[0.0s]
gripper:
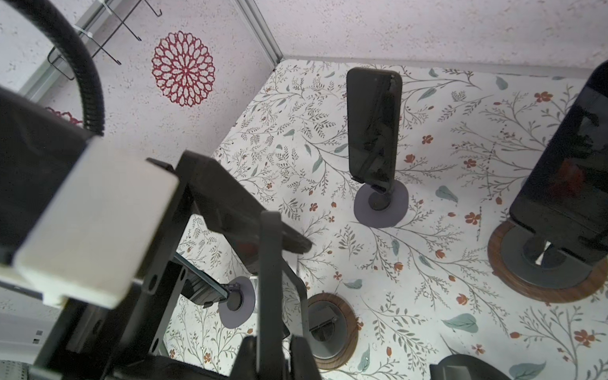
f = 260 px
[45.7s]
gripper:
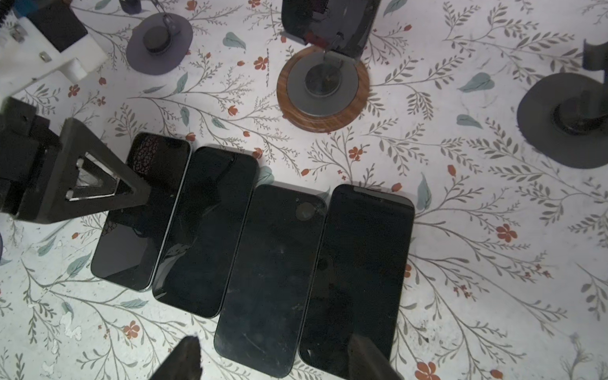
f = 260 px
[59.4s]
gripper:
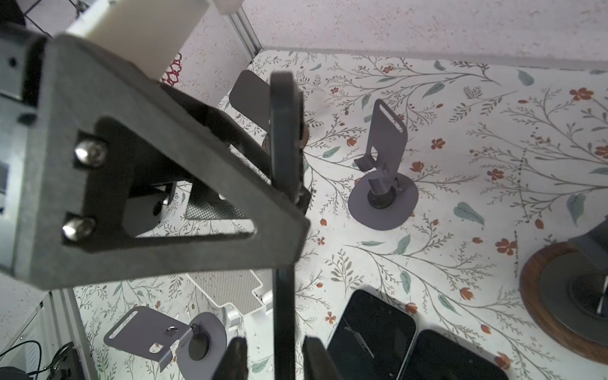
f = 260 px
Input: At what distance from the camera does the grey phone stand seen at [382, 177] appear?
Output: 29.3 cm
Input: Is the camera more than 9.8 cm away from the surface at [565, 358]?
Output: Yes
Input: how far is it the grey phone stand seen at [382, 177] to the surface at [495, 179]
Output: 13.4 cm
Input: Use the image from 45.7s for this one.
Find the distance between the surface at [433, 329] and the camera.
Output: 22.1 cm
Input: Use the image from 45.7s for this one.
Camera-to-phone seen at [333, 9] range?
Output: 19.6 cm
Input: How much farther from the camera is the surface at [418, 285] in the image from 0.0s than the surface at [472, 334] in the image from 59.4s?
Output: 9.6 cm
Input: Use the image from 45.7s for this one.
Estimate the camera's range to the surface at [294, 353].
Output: 21.2 cm
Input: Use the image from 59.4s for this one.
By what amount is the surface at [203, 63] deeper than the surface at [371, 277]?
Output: 35.4 cm
